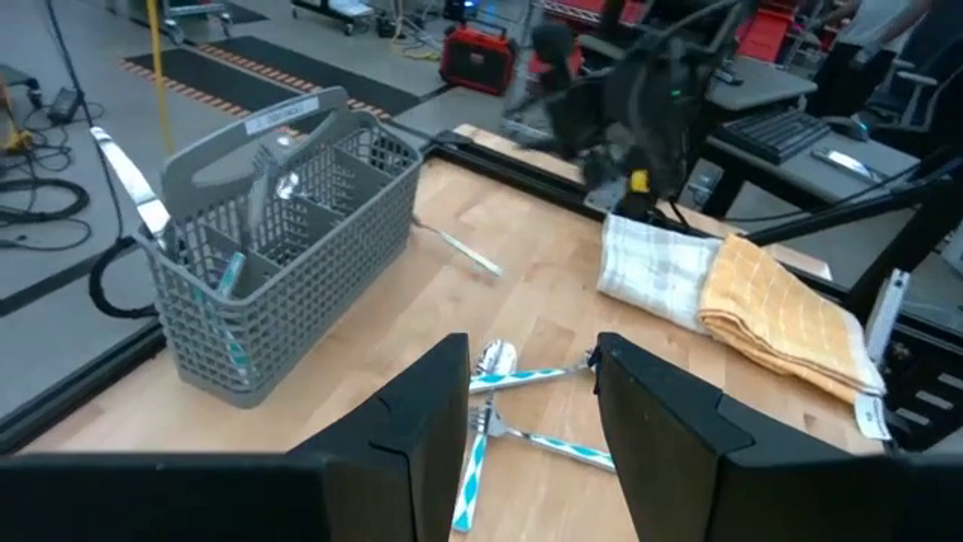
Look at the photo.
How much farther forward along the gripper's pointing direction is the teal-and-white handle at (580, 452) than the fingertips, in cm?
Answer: 27 centimeters
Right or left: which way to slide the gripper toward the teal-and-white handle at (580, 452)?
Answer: Right
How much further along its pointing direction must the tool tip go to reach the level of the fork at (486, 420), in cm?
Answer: 29 centimeters
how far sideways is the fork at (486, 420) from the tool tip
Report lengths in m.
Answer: Left by 0.01 meters
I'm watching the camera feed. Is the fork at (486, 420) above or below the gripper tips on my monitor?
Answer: Below
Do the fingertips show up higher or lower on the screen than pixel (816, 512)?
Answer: Higher
